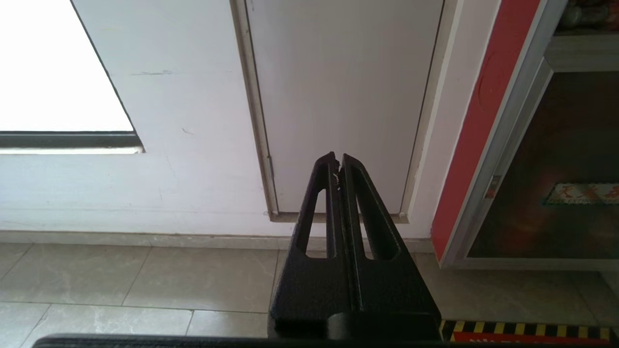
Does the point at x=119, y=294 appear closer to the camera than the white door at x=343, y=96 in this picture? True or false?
false
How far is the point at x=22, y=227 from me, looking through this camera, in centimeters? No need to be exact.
147 centimeters, roughly.
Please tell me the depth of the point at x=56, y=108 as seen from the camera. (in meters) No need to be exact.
Somewhere near 1.12 meters.
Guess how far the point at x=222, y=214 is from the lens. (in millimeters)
It's roughly 1325 millimeters from the lens.
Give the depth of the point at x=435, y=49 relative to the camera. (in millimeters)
Roughly 871 millimeters.
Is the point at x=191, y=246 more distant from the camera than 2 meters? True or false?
false
